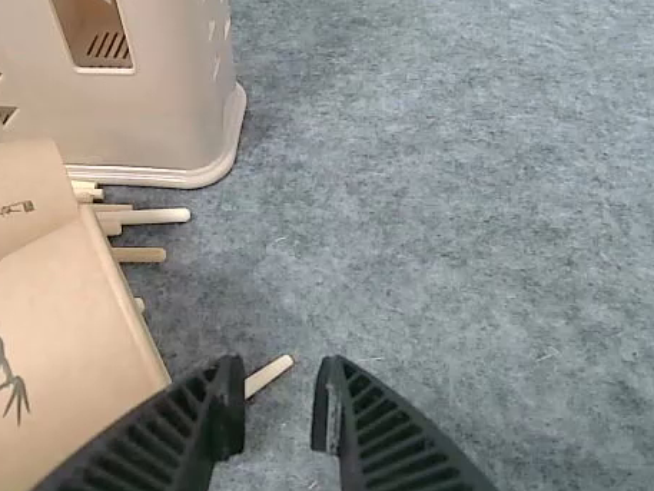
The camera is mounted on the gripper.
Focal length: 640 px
Looking at this photo, what's the depth of the spot at <531, 411>?
(A) 0.204 metres
(B) 0.301 metres
A
How much farther into the scene does the spot at <19, 390> lie than the spot at <86, 487>?
(A) 0.035 metres
(B) 0.051 metres
B
Which lies at the greater depth: the spot at <501, 402> or the spot at <410, 248>?
(A) the spot at <410, 248>
(B) the spot at <501, 402>
A
